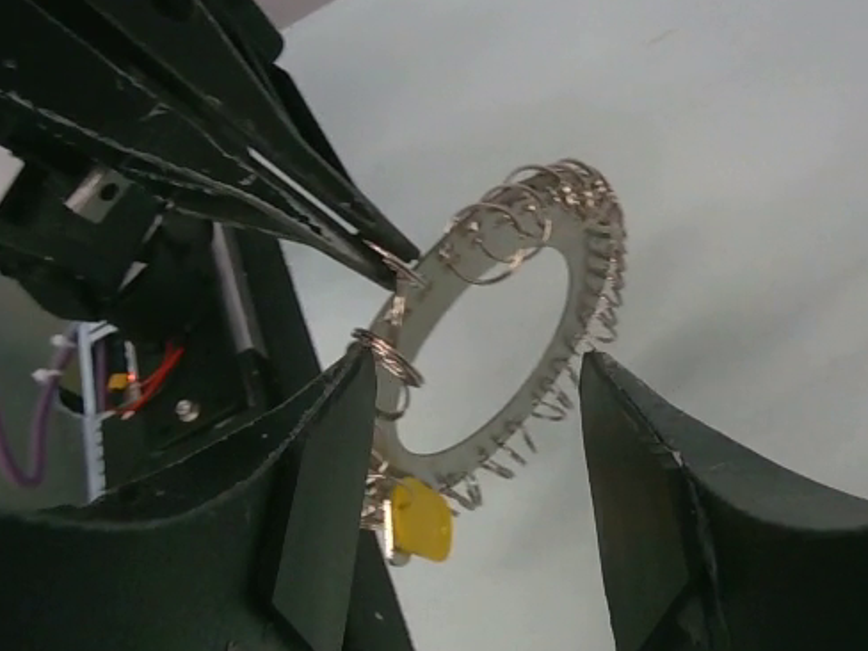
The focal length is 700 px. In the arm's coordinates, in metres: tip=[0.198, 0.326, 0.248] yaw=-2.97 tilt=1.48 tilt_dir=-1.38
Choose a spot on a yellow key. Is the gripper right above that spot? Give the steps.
Yellow key: at (422, 513)
Where the gripper would land: (612, 576)
Error right in the picture ≈ -0.042 m
Error up in the picture ≈ -0.007 m (measured parallel to the ground, though from here the point appears above the landing spot)
Picture right, in the arm's axes = (cos(yaw), sin(yaw)) = (cos(-2.97), sin(-2.97)) = (-0.985, -0.171)
Picture up, in the arm's axes = (-sin(yaw), cos(yaw)) = (0.171, -0.985)
Move = error right × picture right + error up × picture up = -0.042 × (-0.985, -0.171) + (-0.007) × (0.171, -0.985) = (0.040, 0.014) m
Goal = tip + move = (0.198, 0.326) + (0.040, 0.014) = (0.238, 0.340) m
Length of the move = √(0.040² + 0.014²) = 0.042 m
Lined up (within 0.02 m)? 0.042 ≥ 0.02, so no
